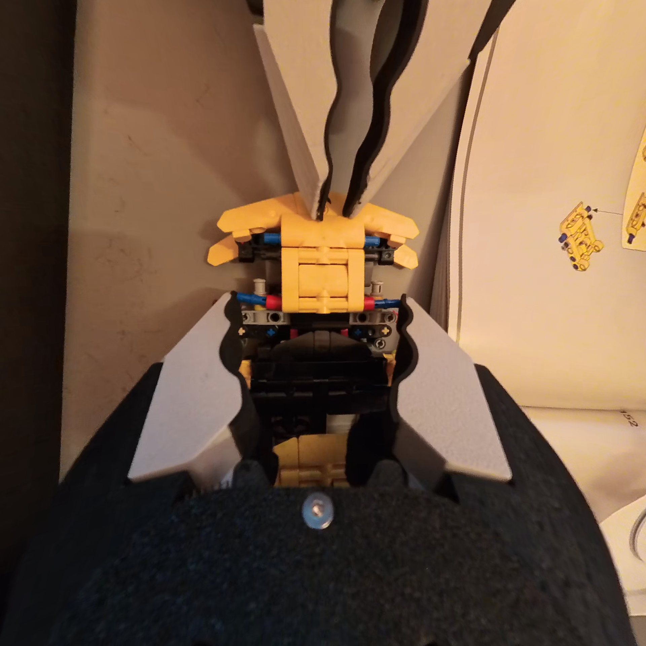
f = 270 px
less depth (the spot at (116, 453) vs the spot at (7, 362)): The spot at (116, 453)
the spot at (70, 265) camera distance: 0.154 m
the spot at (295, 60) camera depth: 0.079 m
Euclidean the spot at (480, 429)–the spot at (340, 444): 0.066 m
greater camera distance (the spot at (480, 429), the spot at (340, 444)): The spot at (340, 444)
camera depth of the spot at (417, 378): 0.083 m
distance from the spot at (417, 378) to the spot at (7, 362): 0.205 m
